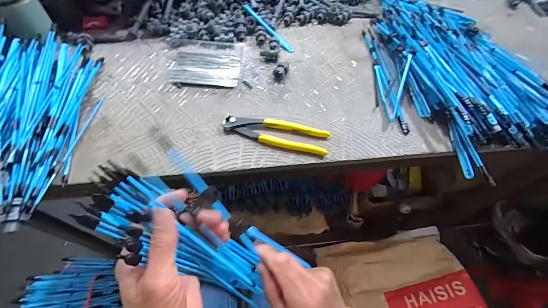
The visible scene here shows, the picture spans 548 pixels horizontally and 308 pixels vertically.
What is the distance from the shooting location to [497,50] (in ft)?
1.553

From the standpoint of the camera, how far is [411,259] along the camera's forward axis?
0.796 metres

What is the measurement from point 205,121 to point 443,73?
1.340 ft

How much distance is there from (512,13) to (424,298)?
0.795 m

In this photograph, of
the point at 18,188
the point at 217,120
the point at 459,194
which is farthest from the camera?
the point at 459,194

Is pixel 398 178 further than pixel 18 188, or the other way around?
pixel 398 178

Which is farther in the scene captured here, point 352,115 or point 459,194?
point 459,194

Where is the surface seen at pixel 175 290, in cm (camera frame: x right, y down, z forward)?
(-7.5, 10.4, 19.6)

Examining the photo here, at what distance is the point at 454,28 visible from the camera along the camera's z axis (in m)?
0.471

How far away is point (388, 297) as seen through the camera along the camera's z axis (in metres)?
0.793

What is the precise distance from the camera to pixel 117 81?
1.491 ft

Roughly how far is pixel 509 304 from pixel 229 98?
44.85 inches

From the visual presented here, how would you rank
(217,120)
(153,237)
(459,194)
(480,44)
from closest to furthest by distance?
(153,237)
(217,120)
(480,44)
(459,194)

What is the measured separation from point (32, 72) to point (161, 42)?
216 mm

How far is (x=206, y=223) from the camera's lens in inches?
9.25

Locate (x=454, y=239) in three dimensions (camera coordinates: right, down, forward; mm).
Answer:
(659, 313, 937)

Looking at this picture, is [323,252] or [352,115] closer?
[352,115]

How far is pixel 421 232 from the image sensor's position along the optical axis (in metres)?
0.814

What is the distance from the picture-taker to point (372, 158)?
398 millimetres

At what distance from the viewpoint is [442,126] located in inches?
16.96

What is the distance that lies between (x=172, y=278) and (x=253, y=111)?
0.298 m

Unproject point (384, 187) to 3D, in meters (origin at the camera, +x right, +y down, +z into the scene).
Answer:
(0.428, 0.129, 0.993)

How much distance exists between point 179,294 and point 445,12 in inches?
24.54
